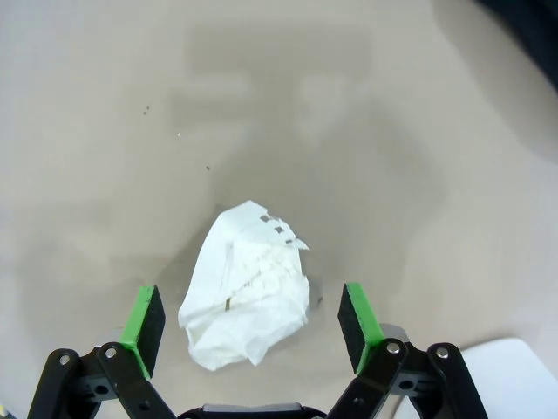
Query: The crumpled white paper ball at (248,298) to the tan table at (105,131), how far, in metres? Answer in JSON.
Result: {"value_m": 0.096}
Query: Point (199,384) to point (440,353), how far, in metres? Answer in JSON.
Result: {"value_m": 0.153}
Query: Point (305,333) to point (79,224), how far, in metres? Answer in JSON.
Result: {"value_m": 0.134}
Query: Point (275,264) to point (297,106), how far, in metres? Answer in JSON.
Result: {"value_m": 0.067}
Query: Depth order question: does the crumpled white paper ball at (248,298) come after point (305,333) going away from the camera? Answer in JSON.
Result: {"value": false}
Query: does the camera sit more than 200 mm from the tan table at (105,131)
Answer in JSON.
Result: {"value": false}
